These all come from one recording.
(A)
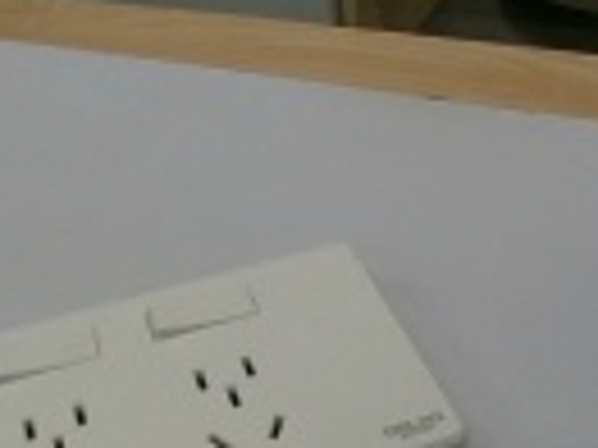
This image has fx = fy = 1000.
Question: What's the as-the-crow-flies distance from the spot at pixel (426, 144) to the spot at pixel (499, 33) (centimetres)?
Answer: 150.7

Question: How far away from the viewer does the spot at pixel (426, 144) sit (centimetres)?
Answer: 38.5

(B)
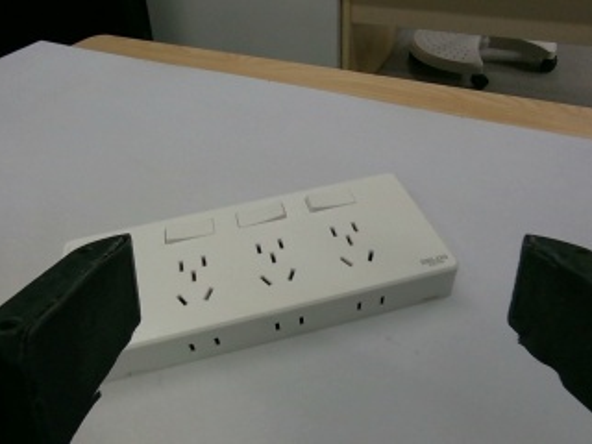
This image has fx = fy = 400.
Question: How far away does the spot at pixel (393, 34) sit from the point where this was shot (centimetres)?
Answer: 187.9

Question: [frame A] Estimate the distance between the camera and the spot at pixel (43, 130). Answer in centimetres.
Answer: 42.3

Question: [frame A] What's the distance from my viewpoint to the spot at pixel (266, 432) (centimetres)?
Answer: 23.6

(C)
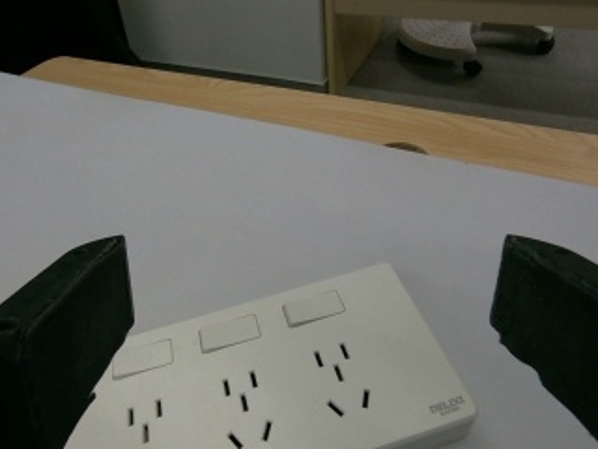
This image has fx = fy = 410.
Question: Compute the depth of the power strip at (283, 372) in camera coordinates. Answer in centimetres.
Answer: 18.5

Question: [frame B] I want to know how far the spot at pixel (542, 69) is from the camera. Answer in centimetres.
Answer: 169.8

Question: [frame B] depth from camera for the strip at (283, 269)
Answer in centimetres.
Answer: 21.5

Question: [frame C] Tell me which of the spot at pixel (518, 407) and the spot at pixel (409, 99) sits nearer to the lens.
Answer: spot at pixel (518, 407)

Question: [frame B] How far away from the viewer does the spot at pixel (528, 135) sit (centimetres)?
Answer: 33.2

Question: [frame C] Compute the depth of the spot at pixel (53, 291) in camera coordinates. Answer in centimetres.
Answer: 6.6

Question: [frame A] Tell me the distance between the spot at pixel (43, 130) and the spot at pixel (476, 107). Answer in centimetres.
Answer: 18.0

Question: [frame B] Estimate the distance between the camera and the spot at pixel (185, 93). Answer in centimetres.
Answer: 42.9

